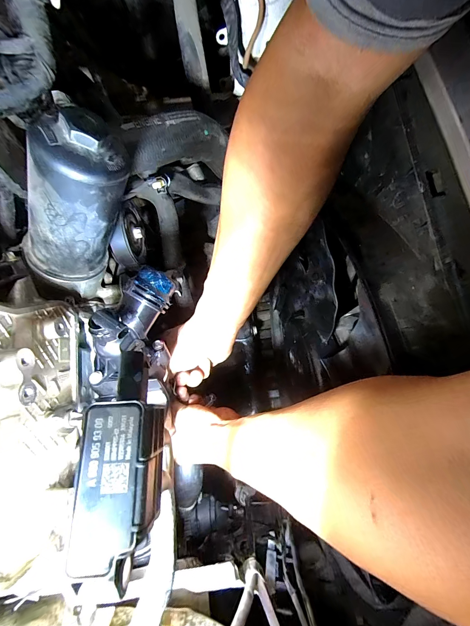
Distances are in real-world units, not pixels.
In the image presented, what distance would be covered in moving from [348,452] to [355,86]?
205 millimetres

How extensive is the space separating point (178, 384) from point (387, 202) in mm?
291

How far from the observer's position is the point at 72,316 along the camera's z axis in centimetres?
24.5

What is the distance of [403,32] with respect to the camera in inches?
5.38

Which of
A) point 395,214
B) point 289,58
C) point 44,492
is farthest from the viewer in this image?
point 395,214

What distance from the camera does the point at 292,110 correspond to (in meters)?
0.18

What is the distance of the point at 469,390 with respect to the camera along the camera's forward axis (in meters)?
0.10

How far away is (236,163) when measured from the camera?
0.677ft

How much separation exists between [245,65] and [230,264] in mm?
246

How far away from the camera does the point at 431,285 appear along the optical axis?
188 mm

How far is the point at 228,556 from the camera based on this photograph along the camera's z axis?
0.35 m

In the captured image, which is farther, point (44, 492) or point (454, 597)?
point (44, 492)

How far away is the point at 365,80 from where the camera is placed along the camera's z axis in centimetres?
16.4

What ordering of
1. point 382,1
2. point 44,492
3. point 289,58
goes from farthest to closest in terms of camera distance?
point 44,492 → point 289,58 → point 382,1

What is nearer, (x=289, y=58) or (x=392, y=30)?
(x=392, y=30)

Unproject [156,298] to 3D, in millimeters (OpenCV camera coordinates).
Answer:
(-72, -13, 248)

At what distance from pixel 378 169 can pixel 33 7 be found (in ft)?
0.87

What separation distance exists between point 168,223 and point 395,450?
0.33m

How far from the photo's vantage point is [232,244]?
0.820ft

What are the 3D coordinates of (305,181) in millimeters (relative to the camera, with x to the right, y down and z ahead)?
(52, -98, 204)

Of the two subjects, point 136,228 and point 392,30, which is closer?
point 392,30

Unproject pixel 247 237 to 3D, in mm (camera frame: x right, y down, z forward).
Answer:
(10, -66, 238)

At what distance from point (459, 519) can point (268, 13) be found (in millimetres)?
446
